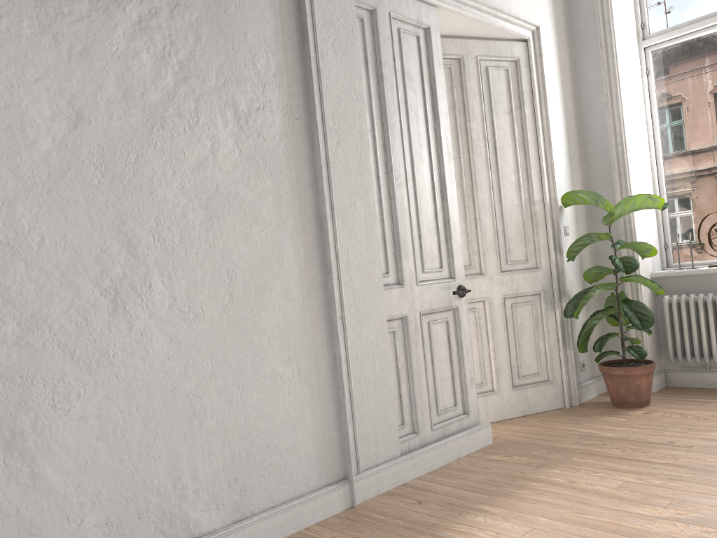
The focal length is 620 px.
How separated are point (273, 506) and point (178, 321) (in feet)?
3.16

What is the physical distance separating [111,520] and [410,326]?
1862 mm

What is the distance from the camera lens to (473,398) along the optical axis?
395cm

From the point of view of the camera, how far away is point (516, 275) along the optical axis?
182 inches

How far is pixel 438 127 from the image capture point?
12.8 feet

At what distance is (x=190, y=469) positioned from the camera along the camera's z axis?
2.54m

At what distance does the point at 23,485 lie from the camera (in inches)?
83.2

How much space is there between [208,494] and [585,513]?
1.64 meters

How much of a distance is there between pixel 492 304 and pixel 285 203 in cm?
211

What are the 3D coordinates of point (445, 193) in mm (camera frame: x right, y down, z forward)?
(549, -508, 3909)

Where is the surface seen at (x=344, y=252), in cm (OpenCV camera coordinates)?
(-7, -11, 324)

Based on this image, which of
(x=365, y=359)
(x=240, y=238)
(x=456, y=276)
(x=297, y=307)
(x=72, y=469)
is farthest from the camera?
(x=456, y=276)

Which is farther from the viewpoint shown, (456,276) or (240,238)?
(456,276)

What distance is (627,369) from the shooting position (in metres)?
4.43

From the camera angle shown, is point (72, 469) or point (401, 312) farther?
point (401, 312)

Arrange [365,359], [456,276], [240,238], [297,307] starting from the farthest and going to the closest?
[456,276]
[365,359]
[297,307]
[240,238]

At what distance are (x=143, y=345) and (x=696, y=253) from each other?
178 inches

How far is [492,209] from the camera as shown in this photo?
180 inches

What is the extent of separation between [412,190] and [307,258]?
97 cm

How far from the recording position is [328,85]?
324 centimetres

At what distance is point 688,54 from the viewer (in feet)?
16.6

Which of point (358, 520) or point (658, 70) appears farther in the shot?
point (658, 70)

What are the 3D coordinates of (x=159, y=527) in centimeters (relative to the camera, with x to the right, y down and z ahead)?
(-78, 99, 243)
